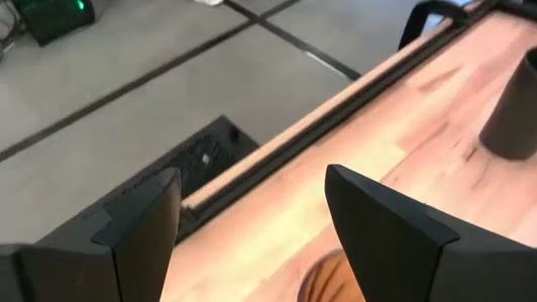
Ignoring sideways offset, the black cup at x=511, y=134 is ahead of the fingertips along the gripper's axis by 10.7in.
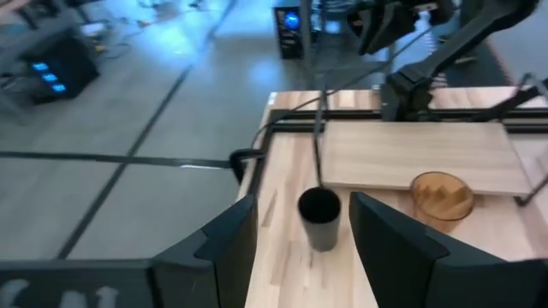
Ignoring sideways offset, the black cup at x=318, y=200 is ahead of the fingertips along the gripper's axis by 14.5in.
